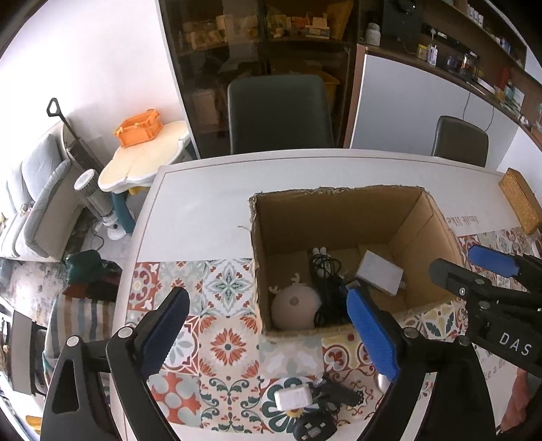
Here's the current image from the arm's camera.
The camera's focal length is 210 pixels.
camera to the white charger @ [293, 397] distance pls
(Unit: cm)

roughly 18.7 cm

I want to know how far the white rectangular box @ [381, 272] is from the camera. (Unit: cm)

roughly 29.3 cm

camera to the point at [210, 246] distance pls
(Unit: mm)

roughly 375 mm

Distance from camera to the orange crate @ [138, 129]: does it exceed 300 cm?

nope

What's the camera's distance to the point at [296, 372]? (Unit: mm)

roughly 242 mm

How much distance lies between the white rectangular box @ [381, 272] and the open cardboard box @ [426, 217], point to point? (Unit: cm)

roughly 11.1 cm

